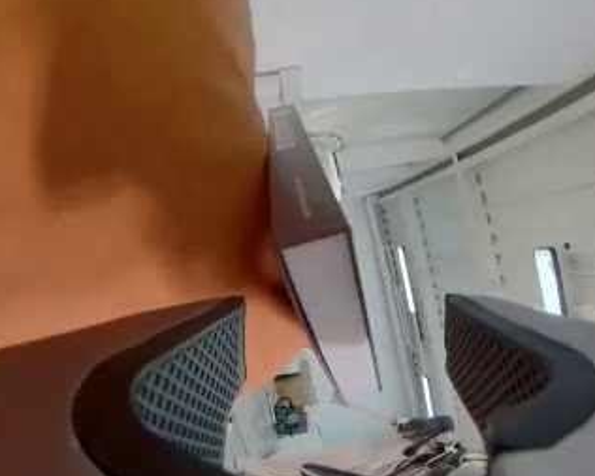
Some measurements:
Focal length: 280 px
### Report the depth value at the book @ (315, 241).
About 0.11 m from the camera.

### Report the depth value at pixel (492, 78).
About 1.02 m from the camera.

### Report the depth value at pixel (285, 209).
About 0.13 m from the camera.

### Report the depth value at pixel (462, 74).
About 0.98 m from the camera.

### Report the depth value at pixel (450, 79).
About 1.02 m from the camera.

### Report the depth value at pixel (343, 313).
About 0.14 m from the camera.

